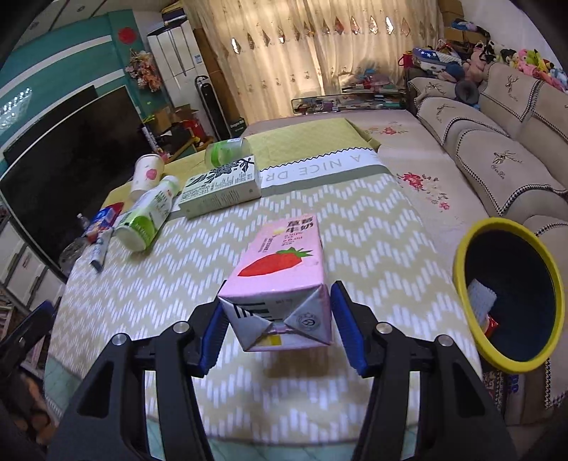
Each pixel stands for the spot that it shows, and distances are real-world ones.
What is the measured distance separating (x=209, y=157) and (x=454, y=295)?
15.16 inches

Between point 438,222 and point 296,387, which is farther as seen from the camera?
point 438,222

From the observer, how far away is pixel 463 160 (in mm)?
868

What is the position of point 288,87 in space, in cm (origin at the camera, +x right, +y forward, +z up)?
(7.6, 229.9, 180.1)

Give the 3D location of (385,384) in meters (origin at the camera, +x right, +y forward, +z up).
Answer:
(0.030, 0.046, -0.044)

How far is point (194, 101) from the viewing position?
2.026 metres

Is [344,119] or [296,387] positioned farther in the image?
[344,119]

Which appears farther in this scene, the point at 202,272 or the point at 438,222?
the point at 438,222

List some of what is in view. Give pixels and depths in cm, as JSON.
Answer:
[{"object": "zigzag-patterned table", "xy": [373, 227], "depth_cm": 21.4}, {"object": "pink strawberry milk carton", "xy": [280, 269], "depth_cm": 10.4}]

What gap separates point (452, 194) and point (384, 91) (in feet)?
5.375

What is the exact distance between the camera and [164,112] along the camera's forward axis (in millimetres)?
1679

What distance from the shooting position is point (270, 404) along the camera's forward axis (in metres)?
0.124

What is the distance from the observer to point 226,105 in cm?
230.4

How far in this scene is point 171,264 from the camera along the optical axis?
0.812 feet

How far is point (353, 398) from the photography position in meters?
0.114

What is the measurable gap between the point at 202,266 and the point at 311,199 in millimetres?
152

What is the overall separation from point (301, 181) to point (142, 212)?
231 millimetres

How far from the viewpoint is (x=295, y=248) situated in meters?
0.124
